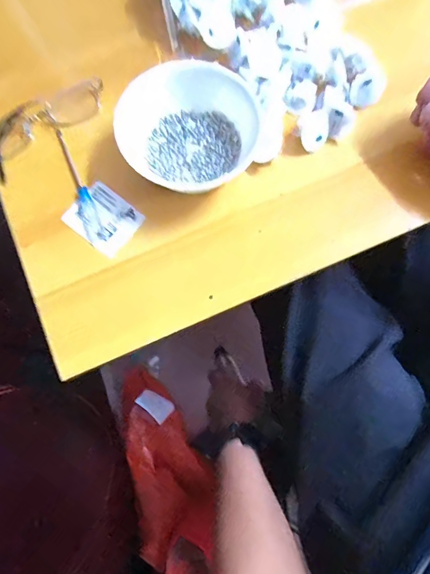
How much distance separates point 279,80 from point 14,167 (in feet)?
0.835

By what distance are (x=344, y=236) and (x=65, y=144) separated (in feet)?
0.874

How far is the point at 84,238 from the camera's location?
349 millimetres

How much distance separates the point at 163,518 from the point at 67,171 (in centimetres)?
51.0

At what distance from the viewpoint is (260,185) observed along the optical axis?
357 millimetres

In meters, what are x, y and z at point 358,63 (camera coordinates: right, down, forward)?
(0.131, -0.204, 0.365)

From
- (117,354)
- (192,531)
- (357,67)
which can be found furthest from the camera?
(192,531)

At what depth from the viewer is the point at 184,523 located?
60.6cm

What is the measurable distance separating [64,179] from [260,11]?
9.48 inches

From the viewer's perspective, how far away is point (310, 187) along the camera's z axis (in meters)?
0.358

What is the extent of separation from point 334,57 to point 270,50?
0.195ft

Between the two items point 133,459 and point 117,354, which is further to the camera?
point 133,459

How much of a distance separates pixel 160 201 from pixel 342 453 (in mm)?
295

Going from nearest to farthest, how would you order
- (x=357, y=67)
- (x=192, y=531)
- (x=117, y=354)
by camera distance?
(x=117, y=354), (x=357, y=67), (x=192, y=531)

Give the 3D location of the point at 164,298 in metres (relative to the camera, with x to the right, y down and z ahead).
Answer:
(-0.043, 0.009, 0.339)

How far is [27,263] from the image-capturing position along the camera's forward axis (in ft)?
1.124

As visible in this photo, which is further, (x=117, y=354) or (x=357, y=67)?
(x=357, y=67)

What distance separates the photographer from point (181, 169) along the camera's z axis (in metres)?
0.355

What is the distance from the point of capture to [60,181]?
361mm

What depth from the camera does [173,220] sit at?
34.8cm

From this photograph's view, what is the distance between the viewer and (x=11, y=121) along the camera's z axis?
369 mm

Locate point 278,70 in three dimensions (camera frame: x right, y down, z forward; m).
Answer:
(0.059, -0.199, 0.367)

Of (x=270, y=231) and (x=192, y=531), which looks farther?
(x=192, y=531)
